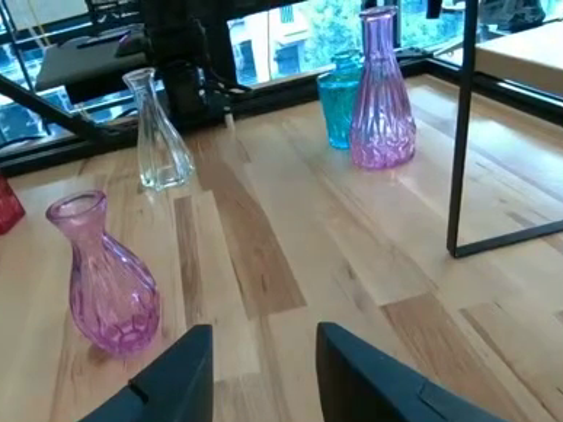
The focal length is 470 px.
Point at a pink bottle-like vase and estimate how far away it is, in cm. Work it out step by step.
Position in the image: (114, 288)
Endpoints: (81, 192), (130, 353)
Size in pixels = √((130 − 81)² + (353 − 192)²) = 168 px
Physical size ≈ 11.2 cm
Distance = focal length × physical size / size in pixels = 470 × 11.2 / 168 = 31.3 cm
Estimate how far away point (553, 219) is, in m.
0.360
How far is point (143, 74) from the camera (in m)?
0.515
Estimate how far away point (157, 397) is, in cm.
6.9
